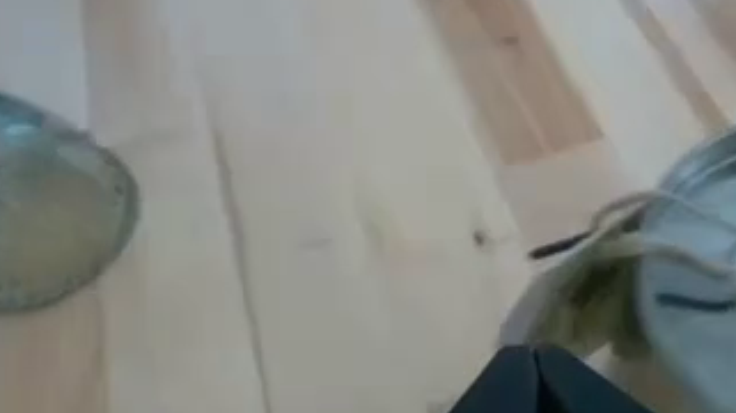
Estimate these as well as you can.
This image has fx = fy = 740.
Query: Less than 0.5 m between the lens and point [423, 161]?
Result: Yep.
Query: camera to point [445, 69] distance pls
No need to be exact. Reply in plain English.
Result: About 0.30 m from the camera.
Query: Please report the distance between the lens and point [503, 228]. No need to be exact. Reply in plain English.
Result: About 0.25 m.
Query: Please tell me the depth of point [196, 42] as seen from the camera. No need to be exact. Reply in plain English.
Result: Point [196, 42] sits about 0.34 m away.
Query: What depth does the camera see point [535, 35] at? No need to be exact. Reply in plain English.
Result: That's 0.31 m.
Query: please estimate depth for point [104, 92]
No need to be exact. Reply in plain English.
Result: Around 0.33 m.
Query: Tell me how far into the scene point [276, 17] sits, measured from the camera. No need to be exact. Reply in plain English.
Result: Close to 0.34 m.
Query: What's the length of the vector from point [423, 161] to point [276, 17]? No need to be exact. Reply in plain English.
Result: The distance is about 0.11 m.
